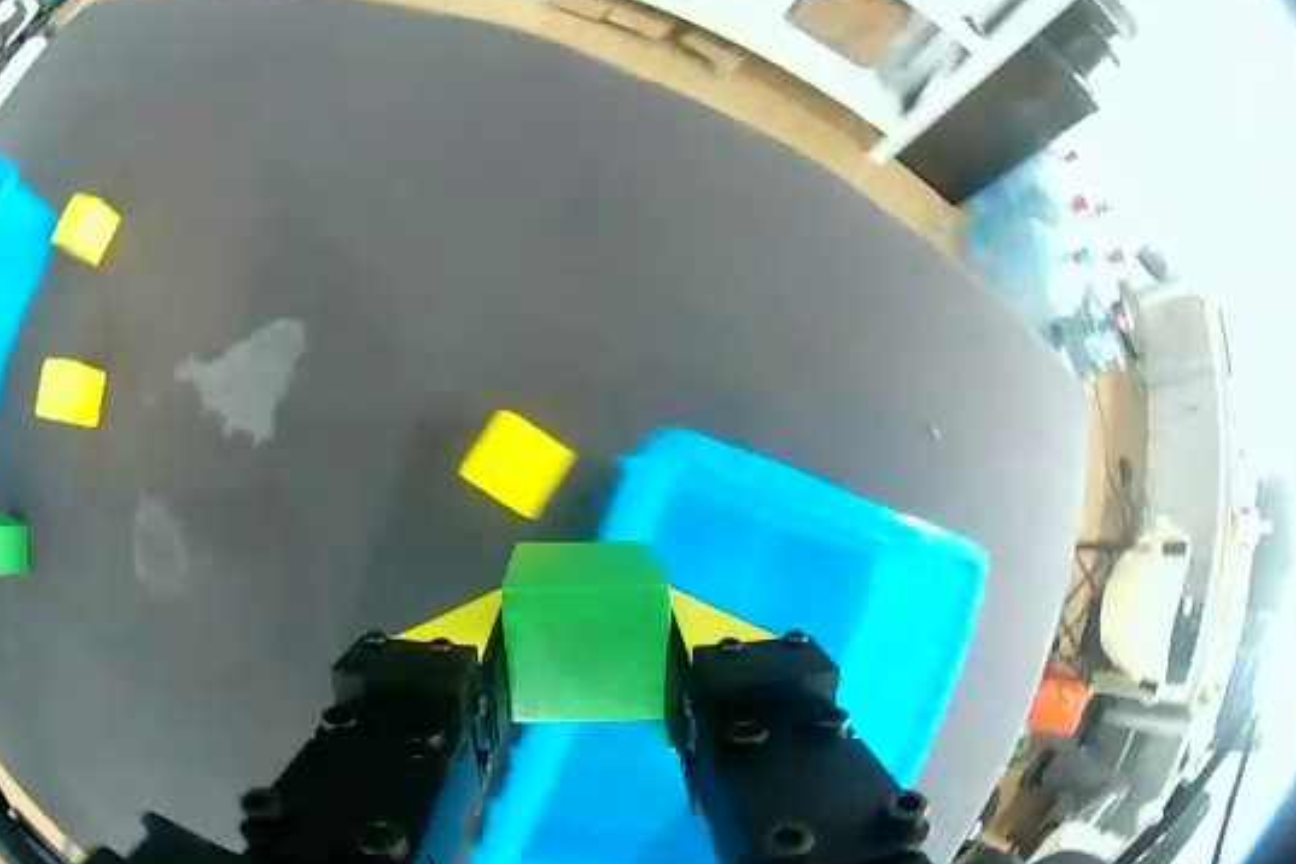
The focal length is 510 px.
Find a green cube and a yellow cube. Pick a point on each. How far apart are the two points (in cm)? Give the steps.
Green cube: pixel (585, 604), depth ≈ 9.4 cm
Yellow cube: pixel (517, 464), depth ≈ 18.2 cm
Difference in the image plane ≈ 3.4 cm
Depth difference = 18.2 - 9.4 = 8.8 cm
Total distance = √(difference in the image plane² + depth difference²) = √(3.4² + 8.8²) = 9.4 cm
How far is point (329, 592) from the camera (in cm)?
18.8
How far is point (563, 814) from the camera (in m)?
0.183
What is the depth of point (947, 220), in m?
1.233
